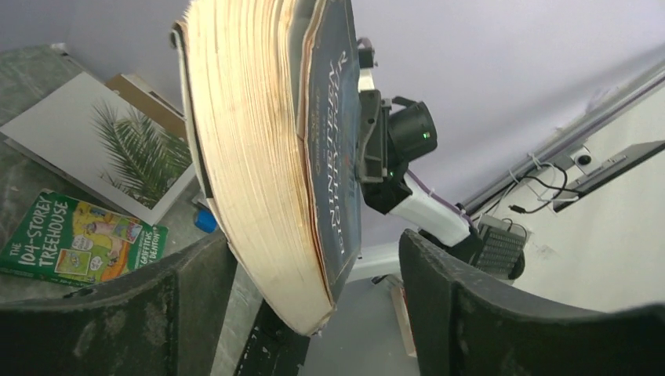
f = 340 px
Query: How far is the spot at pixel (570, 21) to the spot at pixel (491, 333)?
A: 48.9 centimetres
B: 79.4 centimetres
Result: B
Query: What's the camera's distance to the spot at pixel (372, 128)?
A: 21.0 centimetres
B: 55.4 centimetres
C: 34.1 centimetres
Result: C
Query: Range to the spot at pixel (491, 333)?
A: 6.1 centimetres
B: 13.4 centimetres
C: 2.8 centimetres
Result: A
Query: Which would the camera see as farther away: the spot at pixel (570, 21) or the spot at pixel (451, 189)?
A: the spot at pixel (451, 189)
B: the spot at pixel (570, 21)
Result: A
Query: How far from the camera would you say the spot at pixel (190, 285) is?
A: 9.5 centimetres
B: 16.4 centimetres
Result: A
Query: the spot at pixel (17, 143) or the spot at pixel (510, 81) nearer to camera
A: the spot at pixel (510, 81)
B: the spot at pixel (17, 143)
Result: B
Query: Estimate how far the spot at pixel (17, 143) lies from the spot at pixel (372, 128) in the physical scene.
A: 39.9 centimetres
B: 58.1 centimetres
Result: B
